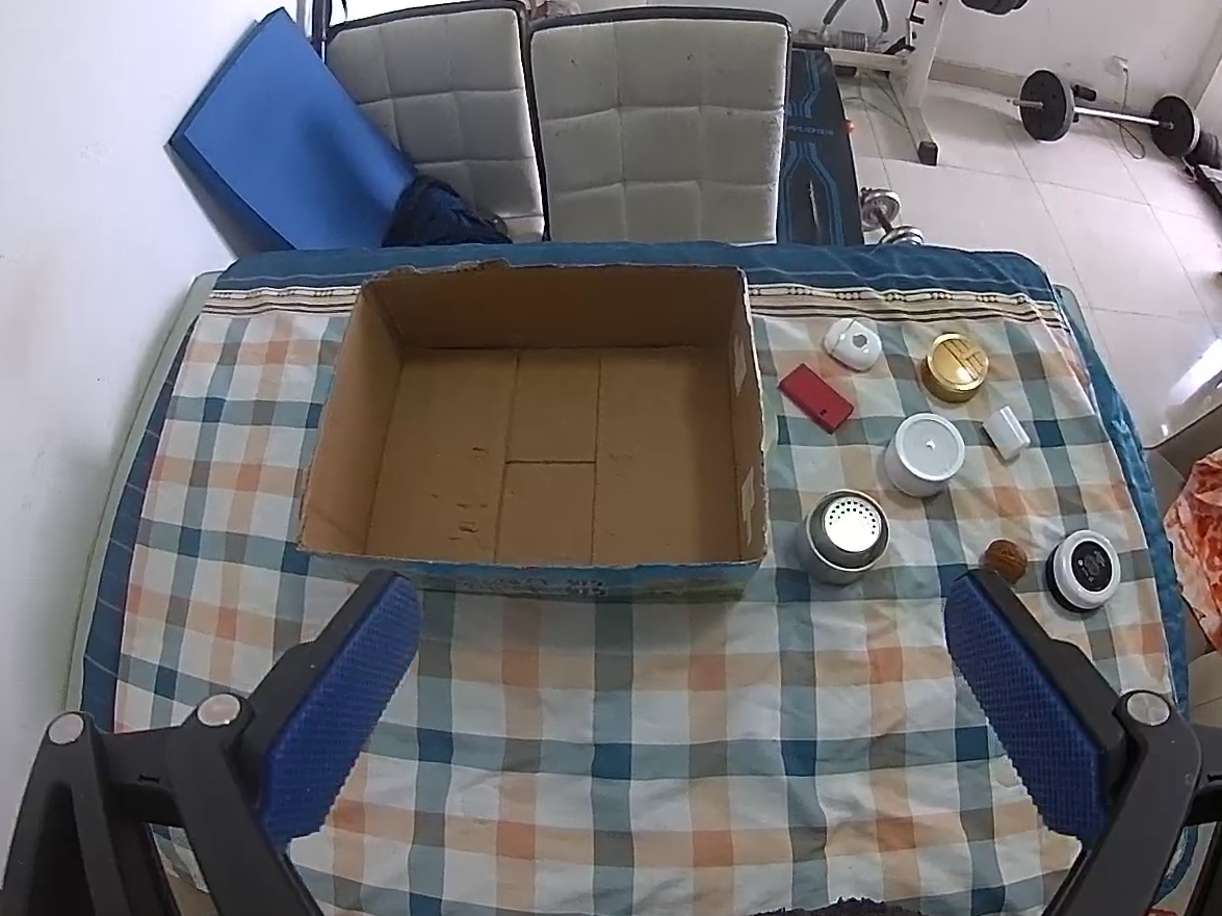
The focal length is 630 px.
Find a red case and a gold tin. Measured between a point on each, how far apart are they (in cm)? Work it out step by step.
Red case: pixel (815, 398), depth ~ 56.5 cm
Gold tin: pixel (954, 367), depth ~ 56.5 cm
Offset in the image plane ~ 14.2 cm
Depth offset = 56.5 - 56.5 = 0.0 cm
Straight-line distance = sqrt(offset in the image plane**2 + depth offset**2) = sqrt(14.2**2 + 0.0**2) = 14.2 cm
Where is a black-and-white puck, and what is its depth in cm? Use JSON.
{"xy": [1084, 572], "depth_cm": 44.9}
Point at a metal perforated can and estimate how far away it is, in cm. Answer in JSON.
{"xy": [845, 535], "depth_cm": 45.2}
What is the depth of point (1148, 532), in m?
0.478
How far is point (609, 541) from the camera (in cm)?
49.1
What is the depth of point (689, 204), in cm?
101.9
